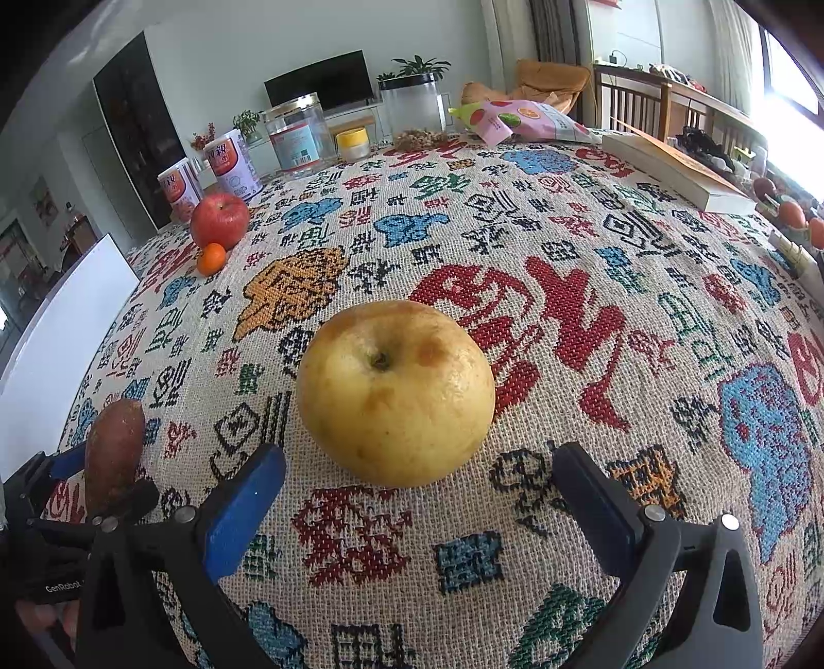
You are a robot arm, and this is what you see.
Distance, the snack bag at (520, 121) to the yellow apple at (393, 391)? Somewhere around 42.5 cm.
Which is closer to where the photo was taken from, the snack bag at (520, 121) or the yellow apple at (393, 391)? The yellow apple.
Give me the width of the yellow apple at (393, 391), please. 6.4 cm
